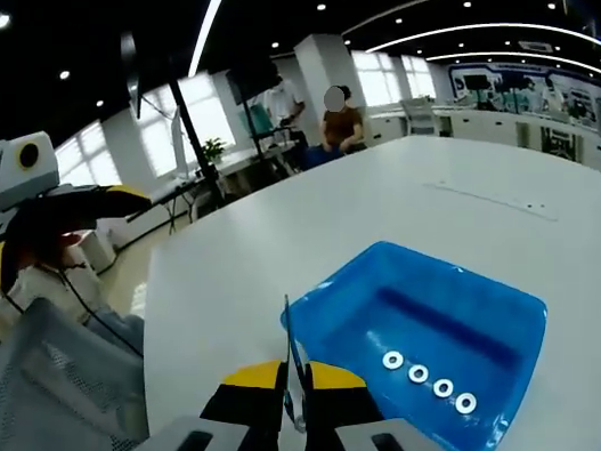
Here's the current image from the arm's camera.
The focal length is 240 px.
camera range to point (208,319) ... 0.3 m
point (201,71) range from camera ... 3.4 m
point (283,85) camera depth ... 2.2 m
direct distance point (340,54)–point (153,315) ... 4.3 m
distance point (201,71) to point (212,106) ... 0.8 m
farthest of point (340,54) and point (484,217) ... point (340,54)
